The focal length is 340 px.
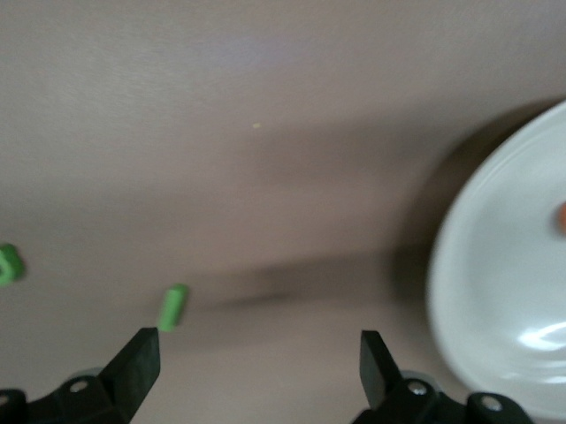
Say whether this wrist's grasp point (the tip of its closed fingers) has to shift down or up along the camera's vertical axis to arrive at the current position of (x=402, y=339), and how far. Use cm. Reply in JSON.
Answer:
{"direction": "down", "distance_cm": 2.2}

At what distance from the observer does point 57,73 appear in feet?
0.583

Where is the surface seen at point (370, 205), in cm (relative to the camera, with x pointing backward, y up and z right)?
(-19.4, 0.5, 4.8)

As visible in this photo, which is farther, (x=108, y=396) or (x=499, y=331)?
(x=499, y=331)

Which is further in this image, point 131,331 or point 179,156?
point 131,331

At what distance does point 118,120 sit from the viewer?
18.4 centimetres

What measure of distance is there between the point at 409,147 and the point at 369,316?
106 mm

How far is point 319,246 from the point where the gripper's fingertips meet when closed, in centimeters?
6.4

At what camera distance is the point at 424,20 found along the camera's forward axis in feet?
0.547

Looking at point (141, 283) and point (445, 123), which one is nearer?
point (445, 123)

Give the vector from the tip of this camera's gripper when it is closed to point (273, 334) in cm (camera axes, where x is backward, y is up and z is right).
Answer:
(-5.7, -1.9, 0.3)

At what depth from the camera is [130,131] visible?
0.185 meters

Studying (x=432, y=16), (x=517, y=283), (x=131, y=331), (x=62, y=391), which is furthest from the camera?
(x=131, y=331)

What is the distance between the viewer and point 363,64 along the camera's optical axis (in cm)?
17.3

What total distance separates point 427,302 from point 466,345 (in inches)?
1.25

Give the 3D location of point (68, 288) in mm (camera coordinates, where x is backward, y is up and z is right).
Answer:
(-214, -47, -137)

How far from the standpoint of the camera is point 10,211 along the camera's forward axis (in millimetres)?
200

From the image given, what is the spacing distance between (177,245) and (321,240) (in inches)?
3.37

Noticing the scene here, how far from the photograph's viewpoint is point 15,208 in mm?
199

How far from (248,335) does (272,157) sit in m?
0.116

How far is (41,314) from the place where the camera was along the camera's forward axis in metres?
0.220

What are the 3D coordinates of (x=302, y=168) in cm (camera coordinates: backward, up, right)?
(-18.9, 2.5, 1.0)

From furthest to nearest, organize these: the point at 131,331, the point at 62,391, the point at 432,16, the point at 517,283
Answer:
the point at 131,331
the point at 517,283
the point at 432,16
the point at 62,391

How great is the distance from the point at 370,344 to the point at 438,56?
143 millimetres

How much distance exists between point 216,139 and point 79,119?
75 mm

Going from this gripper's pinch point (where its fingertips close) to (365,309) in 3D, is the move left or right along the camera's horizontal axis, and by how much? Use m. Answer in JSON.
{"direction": "right", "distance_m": 0.061}

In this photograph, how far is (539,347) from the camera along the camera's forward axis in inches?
8.37
